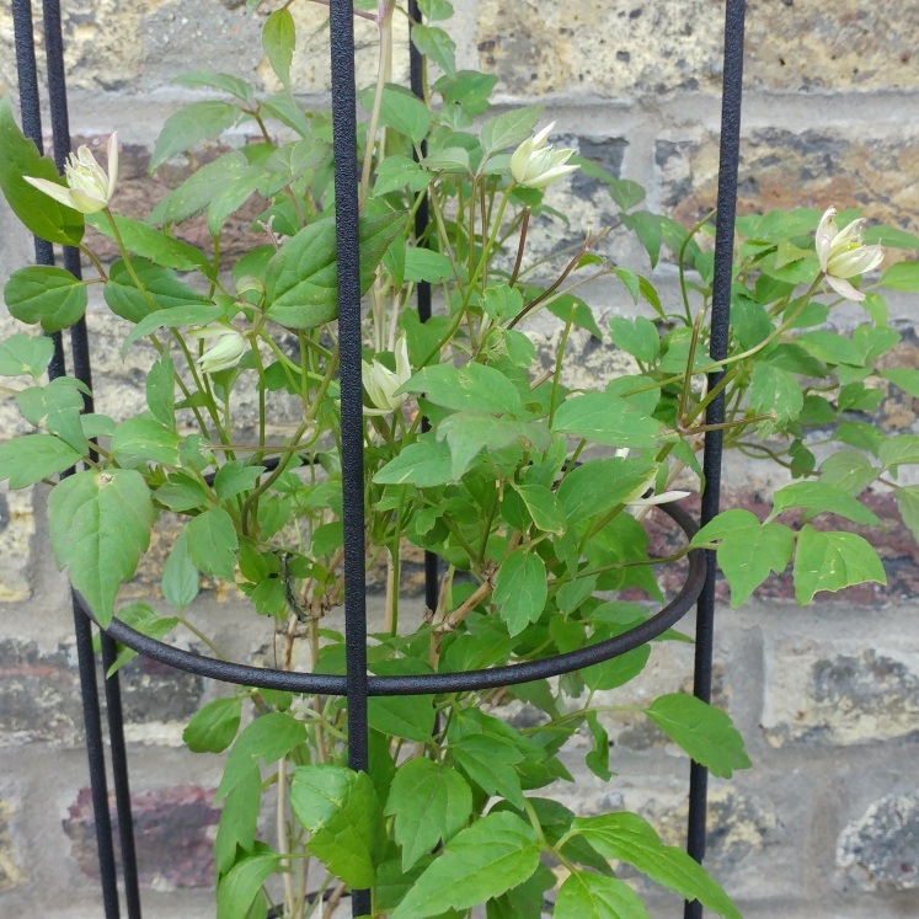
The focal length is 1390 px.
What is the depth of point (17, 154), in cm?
65.1
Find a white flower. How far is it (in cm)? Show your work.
Pixel: (844, 255)
Edges: (831, 208), (859, 302)
Size in the image = √((859 − 831)² + (302 − 208)²) = 98 px
True size ≈ 4.8 cm
Depth = focal length × true size ÷ size in the image = 1390 × 4.8 ÷ 98 = 68.1 cm
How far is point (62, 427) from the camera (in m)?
0.646
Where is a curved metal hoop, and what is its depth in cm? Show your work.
Pixel: (431, 682)
Edges: (121, 642), (696, 598)
Size in the image = √((696 − 121)² + (642 − 598)²) = 577 px
True size ≈ 28.1 cm
Depth = focal length × true size ÷ size in the image = 1390 × 28.1 ÷ 577 = 67.7 cm
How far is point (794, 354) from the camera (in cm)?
77.3
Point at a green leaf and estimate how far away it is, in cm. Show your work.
Pixel: (100, 532)
Edges: (100, 624), (105, 471)
Size in the image = √((105 − 100)² + (624 − 471)²) = 153 px
True size ≈ 6.7 cm
Depth = focal length × true size ÷ size in the image = 1390 × 6.7 ÷ 153 = 60.9 cm
